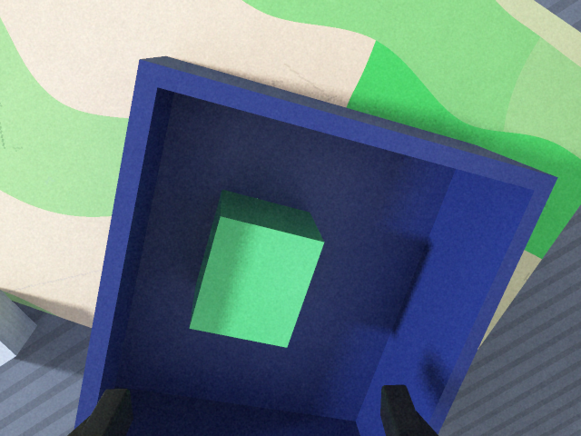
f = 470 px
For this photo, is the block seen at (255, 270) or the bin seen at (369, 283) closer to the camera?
The block.

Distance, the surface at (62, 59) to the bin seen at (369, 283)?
0.159 m.

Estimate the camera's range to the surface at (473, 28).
0.191 m.

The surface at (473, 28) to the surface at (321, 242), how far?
0.107 m.

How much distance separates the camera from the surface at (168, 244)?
0.204 m.

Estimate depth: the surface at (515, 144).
0.211 m.

